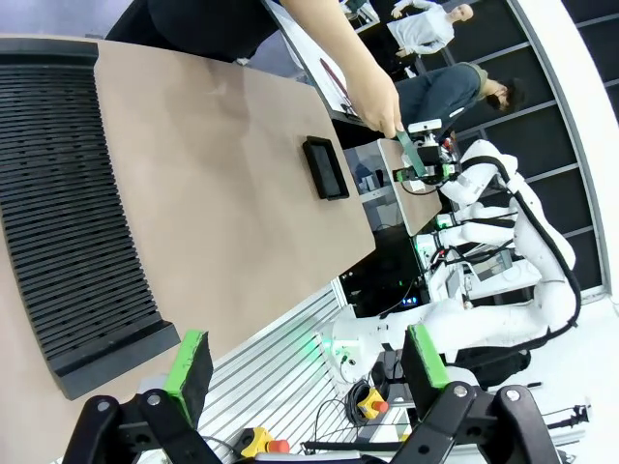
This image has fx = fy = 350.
Operator: The point at 147,20 closer than the point at 49,332? (yes/no)
Robot: No.
Operator: How far does the point at 501,72 lie from the point of view of this shot in m? Reply in plain English.
Robot: About 3.69 m.
Operator: Are the camera and the point at 545,54 separated by more than 8 m? (yes/no)
Robot: No.
